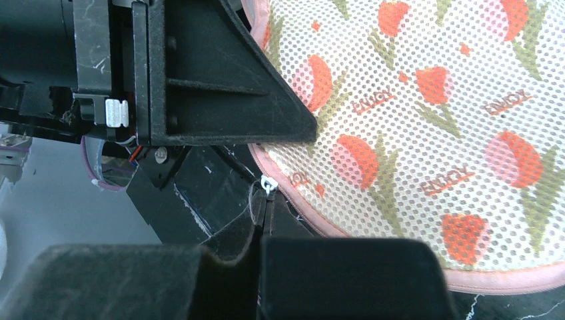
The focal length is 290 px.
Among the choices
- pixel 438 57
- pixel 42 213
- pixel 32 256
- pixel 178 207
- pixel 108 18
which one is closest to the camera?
pixel 32 256

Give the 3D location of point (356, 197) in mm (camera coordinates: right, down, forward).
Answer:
(34, 16, 136)

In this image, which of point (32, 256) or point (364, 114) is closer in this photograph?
point (32, 256)

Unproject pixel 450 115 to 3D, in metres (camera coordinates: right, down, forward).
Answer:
(0.084, -0.024, 0.144)

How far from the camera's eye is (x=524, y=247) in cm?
11.4

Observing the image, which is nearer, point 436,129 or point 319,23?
point 436,129

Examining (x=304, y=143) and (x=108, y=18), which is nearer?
(x=108, y=18)

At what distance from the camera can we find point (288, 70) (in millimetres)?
161

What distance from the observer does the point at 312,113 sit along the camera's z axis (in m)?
0.154

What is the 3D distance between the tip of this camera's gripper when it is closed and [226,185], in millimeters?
142

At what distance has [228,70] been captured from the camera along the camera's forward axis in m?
0.127

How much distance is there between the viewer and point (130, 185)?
35.8cm

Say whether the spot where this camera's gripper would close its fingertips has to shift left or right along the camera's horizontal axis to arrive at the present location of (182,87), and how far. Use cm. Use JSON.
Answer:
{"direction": "left", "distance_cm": 3.3}

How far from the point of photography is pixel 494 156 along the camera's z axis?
0.434 feet

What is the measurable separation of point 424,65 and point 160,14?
131 mm

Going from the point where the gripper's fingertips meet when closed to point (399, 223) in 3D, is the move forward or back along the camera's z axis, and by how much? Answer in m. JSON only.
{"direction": "back", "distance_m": 0.022}

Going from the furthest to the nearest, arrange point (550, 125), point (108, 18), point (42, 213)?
1. point (42, 213)
2. point (550, 125)
3. point (108, 18)

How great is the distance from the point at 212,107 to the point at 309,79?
59mm

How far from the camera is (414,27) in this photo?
0.524 feet

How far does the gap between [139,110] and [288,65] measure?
8.7 centimetres

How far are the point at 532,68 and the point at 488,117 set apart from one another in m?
0.031

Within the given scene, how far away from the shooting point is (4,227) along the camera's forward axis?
0.548 meters

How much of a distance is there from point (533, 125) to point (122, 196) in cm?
40.0

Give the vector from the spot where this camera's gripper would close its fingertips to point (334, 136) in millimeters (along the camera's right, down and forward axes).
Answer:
(34, -31, 0)

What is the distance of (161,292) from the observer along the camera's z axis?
0.098 ft

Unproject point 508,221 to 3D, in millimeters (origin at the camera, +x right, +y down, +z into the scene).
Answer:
(94, 25, 120)

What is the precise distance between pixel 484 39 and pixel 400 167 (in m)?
0.084
